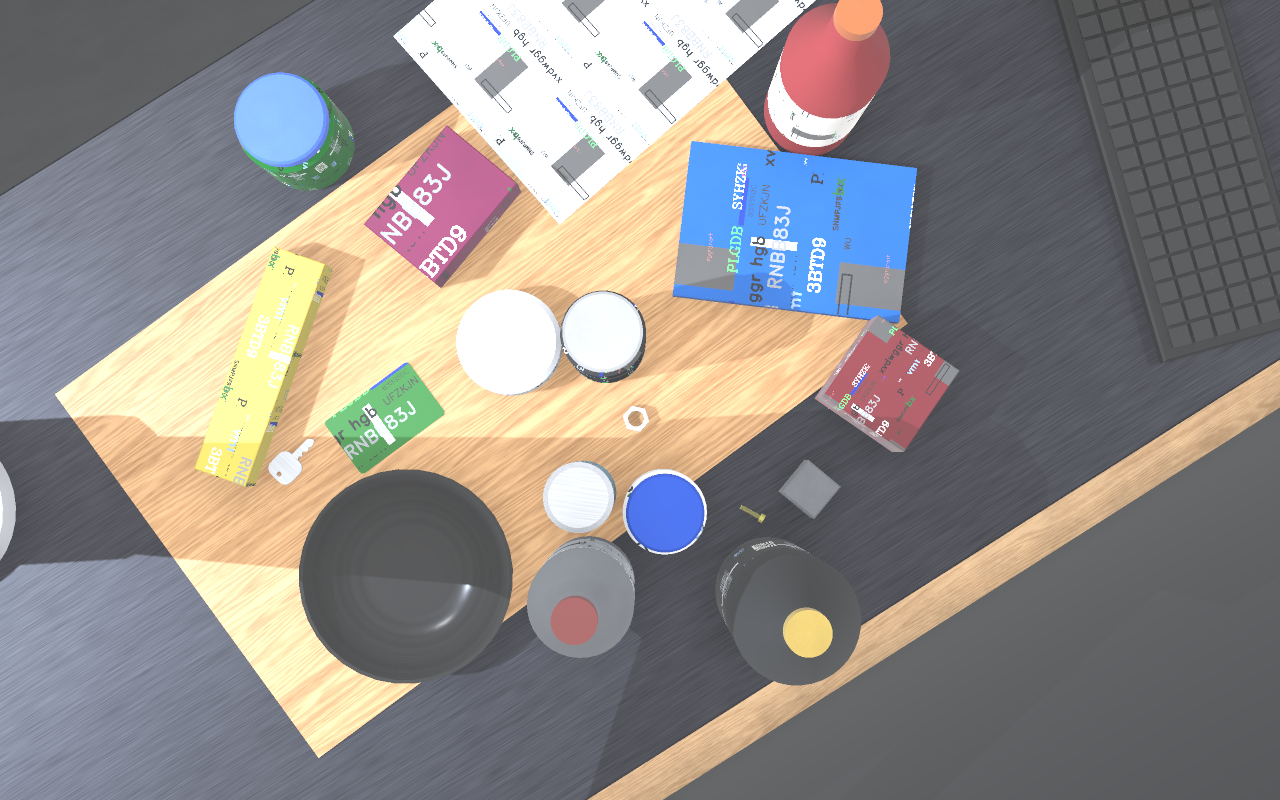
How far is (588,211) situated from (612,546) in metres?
0.28

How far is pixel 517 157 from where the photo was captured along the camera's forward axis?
4.344 feet

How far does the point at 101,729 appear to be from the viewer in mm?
1311

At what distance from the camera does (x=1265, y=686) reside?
1.21 metres

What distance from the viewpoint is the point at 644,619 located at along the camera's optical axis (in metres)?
1.31

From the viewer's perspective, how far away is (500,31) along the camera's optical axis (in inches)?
52.26

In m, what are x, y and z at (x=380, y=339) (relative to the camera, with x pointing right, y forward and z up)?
(-0.215, 1.319, 0.050)

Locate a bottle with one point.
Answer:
(787, 611)

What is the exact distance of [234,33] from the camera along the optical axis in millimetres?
1727

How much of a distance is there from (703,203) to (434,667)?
1.430 feet

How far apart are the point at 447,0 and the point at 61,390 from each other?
1.493 ft

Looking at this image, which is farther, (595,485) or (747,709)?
(747,709)

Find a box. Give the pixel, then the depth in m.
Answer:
(263, 368), 1.283 m

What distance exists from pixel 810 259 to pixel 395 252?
34.3 cm

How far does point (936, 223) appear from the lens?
1.32 meters

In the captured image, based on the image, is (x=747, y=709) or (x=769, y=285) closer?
(x=769, y=285)

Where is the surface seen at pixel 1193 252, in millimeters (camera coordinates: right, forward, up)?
(454, 1308, 121)

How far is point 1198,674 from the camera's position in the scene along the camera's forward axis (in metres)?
1.32

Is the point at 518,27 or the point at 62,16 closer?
the point at 518,27
